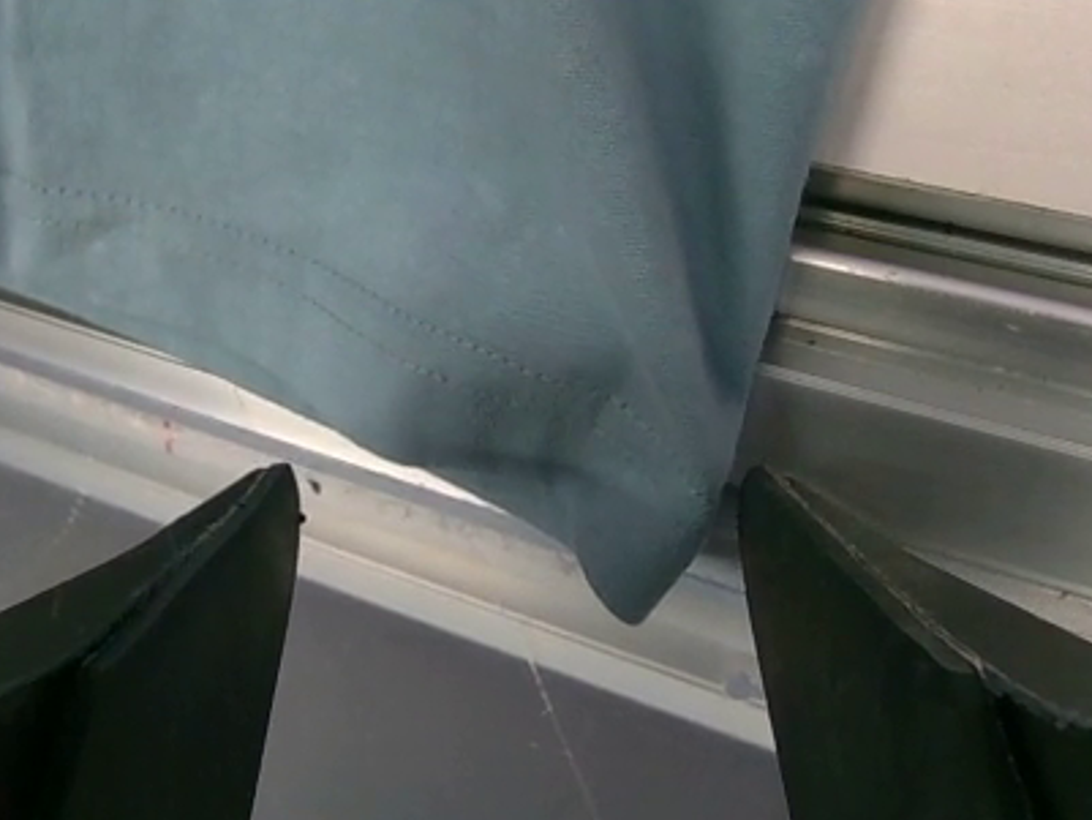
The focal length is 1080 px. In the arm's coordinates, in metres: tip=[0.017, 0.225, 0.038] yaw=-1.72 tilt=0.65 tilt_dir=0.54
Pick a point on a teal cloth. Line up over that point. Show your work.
Teal cloth: pixel (407, 36)
Spot straight below the gripper: (570, 445)
Offset right in the picture ≈ -0.030 m
Offset up in the picture ≈ 0.058 m
Picture right, in the arm's axes = (cos(yaw), sin(yaw)) = (cos(-1.72), sin(-1.72)) = (-0.149, -0.989)
Picture up, in the arm's axes = (-sin(yaw), cos(yaw)) = (0.989, -0.149)
Move = offset right × picture right + offset up × picture up = -0.030 × (-0.149, -0.989) + 0.058 × (0.989, -0.149) = (0.062, 0.021) m
New position = tip + move = (0.017, 0.225) + (0.062, 0.021) = (0.079, 0.246) m
Length of the move = √(0.062² + 0.021²) = 0.065 m
Lined up before the move (within 0.02 m)? 0.065 ≥ 0.02, so no
